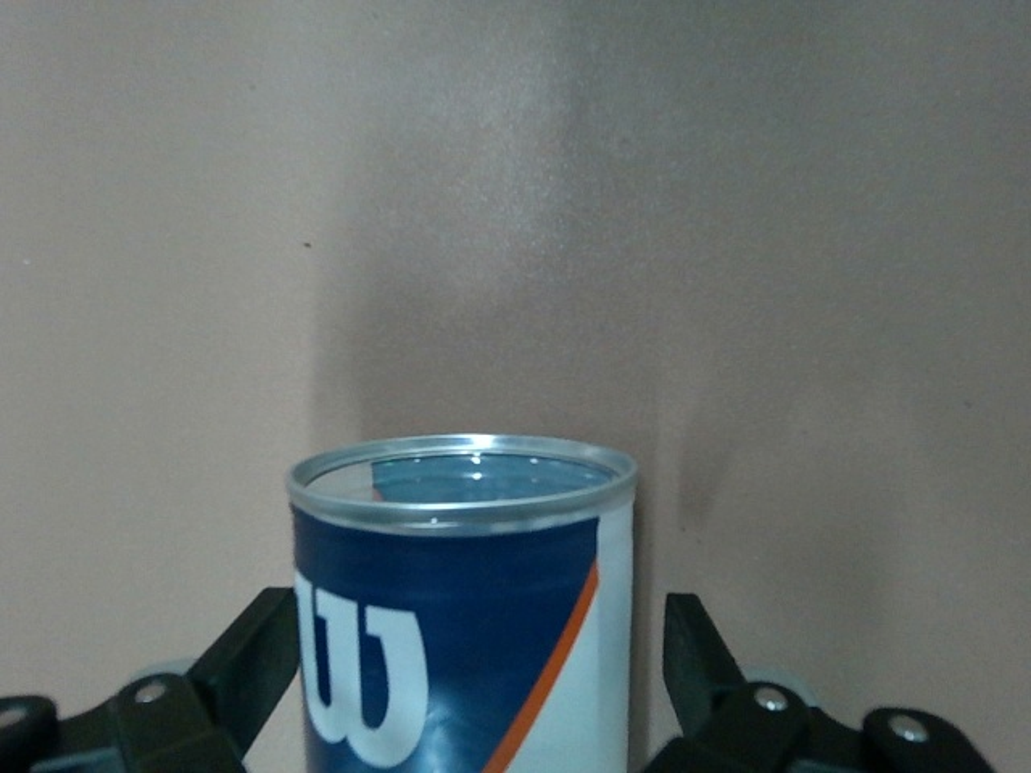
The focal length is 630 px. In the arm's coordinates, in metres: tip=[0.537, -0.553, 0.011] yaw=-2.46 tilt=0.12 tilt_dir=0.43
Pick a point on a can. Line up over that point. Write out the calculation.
Can: at (464, 622)
Going straight down, the gripper lands at: (481, 629)
Error right in the picture ≈ 0.008 m (measured in the arm's xy plane; from this camera angle, the point appears left of the landing spot)
Error up in the picture ≈ 0.026 m
Picture right, in the arm's axes = (cos(yaw), sin(yaw)) = (cos(-2.46), sin(-2.46)) = (-0.777, -0.630)
Picture up, in the arm's axes = (-sin(yaw), cos(yaw)) = (0.630, -0.777)
Move = error right × picture right + error up × picture up = 0.008 × (-0.777, -0.630) + 0.026 × (0.630, -0.777) = (0.010, -0.025) m
Goal = tip + move = (0.537, -0.553) + (0.010, -0.025) = (0.547, -0.578) m
Length of the move = √(0.010² + (-0.025)²) = 0.027 m
Lined up already (within 0.02 m)? 0.027 ≥ 0.02, so no
